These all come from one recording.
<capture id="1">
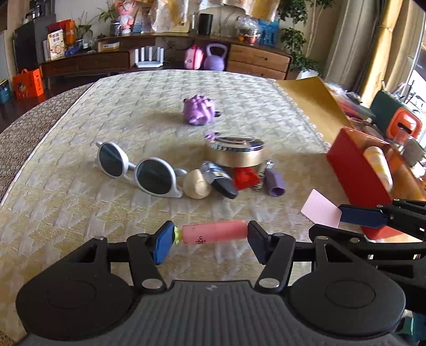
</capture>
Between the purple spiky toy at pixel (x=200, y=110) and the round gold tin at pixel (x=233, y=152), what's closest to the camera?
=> round gold tin
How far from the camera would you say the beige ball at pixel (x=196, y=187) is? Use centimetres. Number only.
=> 20.1
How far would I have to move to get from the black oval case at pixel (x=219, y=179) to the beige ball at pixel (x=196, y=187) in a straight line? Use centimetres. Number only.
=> 2.5
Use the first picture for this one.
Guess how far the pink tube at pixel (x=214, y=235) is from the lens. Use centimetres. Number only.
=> 14.4
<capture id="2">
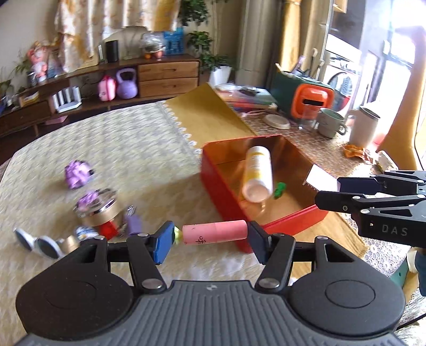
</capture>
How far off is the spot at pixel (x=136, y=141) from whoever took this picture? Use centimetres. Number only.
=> 44.2
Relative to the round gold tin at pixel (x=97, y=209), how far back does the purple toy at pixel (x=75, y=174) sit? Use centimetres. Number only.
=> 5.7
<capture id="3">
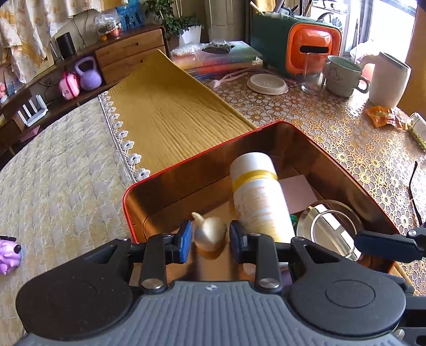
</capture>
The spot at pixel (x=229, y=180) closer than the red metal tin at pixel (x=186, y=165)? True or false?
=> False.
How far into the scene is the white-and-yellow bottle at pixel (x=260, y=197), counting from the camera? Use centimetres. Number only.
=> 14.2
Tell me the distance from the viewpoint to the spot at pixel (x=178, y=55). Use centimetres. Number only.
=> 39.0
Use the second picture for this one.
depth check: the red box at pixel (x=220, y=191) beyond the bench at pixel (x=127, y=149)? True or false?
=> False.
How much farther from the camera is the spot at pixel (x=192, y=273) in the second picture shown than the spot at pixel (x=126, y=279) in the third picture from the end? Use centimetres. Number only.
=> 8.5
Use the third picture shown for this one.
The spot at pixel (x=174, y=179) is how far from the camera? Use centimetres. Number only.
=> 17.9
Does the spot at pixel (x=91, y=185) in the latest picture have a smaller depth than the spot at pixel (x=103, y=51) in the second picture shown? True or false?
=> True.
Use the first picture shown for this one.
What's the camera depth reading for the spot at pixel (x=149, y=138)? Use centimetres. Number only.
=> 28.3
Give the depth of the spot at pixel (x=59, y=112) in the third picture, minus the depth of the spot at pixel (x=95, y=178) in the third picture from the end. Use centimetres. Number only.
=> 92.6
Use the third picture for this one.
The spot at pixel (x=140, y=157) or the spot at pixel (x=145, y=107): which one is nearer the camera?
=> spot at pixel (x=140, y=157)
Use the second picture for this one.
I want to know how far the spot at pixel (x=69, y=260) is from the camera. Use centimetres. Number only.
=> 6.2
